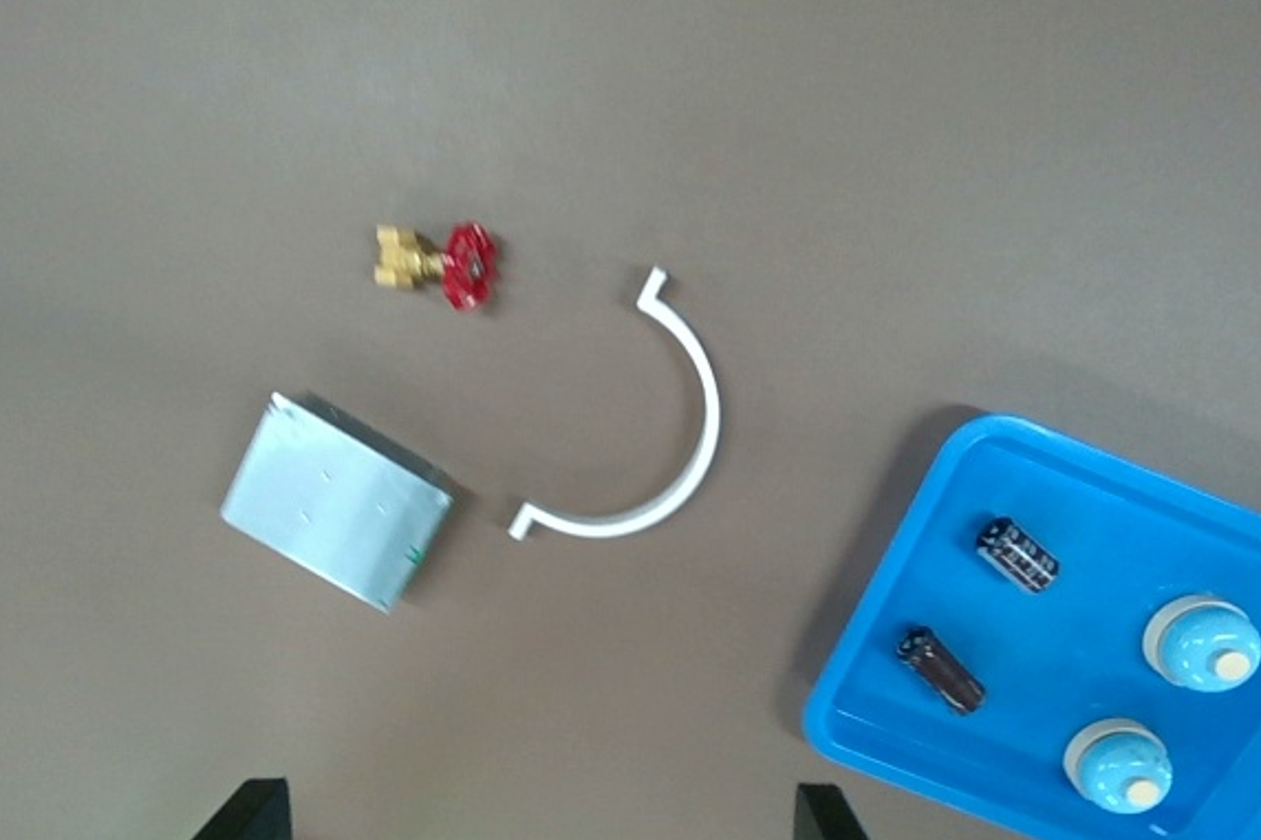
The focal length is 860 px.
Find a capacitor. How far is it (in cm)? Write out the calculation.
Location: (924, 651)
Edge pixels: (906, 634), (977, 706)
Size in pixels = sqrt((977 - 906)^2 + (706 - 634)^2) = 101 px
Actual size: about 6.9 cm
Distance = focal length * actual size / size in pixels = 860 * 6.9 / 101 = 58.8 cm
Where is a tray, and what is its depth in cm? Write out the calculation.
Location: (1140, 539)
Edge pixels: (1019, 829), (1160, 477)
Size in pixels = sqrt((1160 - 1019)^2 + (829 - 477)^2) = 379 px
Actual size: about 26.4 cm
Distance = focal length * actual size / size in pixels = 860 * 26.4 / 379 = 59.9 cm
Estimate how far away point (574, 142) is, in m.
0.524
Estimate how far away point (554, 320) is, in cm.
55.6
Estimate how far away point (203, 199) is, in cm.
55.1
